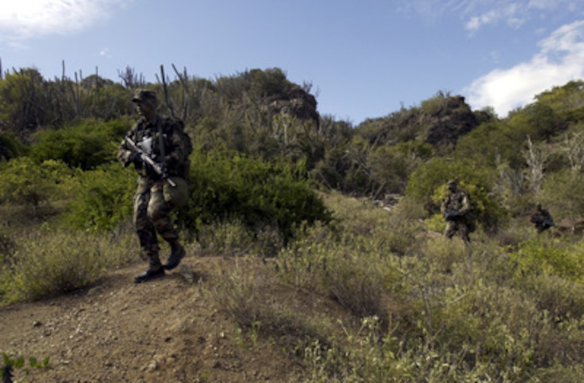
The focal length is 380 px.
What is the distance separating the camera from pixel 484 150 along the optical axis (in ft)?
96.9

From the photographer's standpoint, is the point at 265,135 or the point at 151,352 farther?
the point at 265,135

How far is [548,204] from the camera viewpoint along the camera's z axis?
17141 millimetres

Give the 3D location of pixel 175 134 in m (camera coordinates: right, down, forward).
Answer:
(-1.34, -0.66, 4.38)

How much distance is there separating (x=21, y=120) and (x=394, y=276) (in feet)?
80.7

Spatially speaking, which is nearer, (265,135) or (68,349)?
(68,349)

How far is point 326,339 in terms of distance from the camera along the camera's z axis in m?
3.13

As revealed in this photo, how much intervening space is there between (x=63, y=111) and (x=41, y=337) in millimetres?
23527

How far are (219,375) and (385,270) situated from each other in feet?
7.42

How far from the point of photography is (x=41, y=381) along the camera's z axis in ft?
8.17

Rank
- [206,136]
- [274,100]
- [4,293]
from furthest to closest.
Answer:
[274,100], [206,136], [4,293]

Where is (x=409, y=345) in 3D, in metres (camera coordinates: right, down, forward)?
(1.05, 1.37, 3.40)

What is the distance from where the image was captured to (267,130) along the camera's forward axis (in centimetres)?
2288

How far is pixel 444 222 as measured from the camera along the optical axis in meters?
12.4

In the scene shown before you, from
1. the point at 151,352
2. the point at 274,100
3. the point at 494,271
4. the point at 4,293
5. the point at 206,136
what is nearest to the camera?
the point at 151,352

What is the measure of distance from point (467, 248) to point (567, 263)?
1.99m

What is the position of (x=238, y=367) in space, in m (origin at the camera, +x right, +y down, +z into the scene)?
(-0.38, 1.27, 2.75)

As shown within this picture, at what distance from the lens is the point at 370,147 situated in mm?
30125

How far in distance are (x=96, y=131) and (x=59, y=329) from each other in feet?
46.0

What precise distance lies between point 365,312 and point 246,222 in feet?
12.6

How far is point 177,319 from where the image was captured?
324 cm

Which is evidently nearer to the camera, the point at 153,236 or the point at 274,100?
the point at 153,236

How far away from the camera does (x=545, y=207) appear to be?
56.2ft
